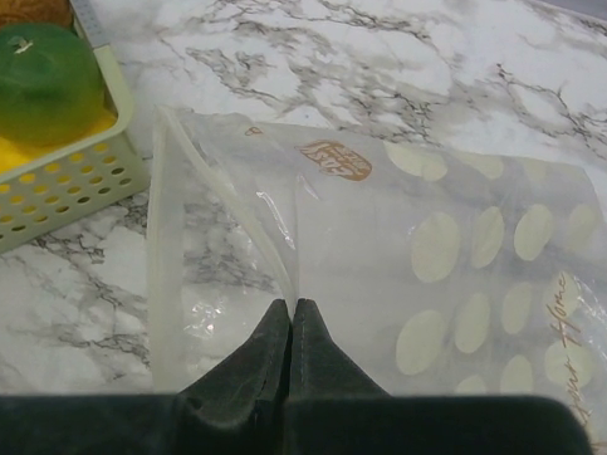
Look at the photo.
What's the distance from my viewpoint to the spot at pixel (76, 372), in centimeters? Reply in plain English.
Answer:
I'd estimate 31.3 cm.
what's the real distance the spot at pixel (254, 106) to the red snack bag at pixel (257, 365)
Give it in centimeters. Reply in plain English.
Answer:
This photo doesn't show any red snack bag.
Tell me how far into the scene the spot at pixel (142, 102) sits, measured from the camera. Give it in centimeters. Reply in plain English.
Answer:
Around 39.3 cm.
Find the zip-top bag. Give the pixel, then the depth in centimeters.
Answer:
(464, 257), 31.6 cm
